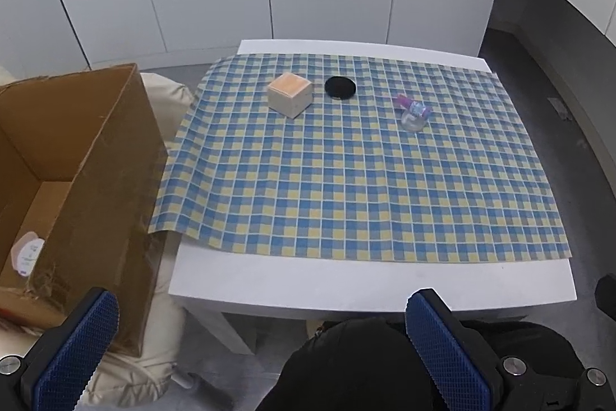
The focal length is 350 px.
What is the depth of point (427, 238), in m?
0.408
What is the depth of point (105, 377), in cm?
30.7
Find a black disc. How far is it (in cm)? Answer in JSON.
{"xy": [340, 87], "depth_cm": 58.0}
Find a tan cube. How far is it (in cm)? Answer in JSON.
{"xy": [290, 94], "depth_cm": 52.0}
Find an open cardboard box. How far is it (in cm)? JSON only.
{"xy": [38, 179], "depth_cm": 56.0}
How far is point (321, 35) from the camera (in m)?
1.329
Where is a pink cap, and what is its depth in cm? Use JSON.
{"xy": [412, 110], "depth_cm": 50.8}
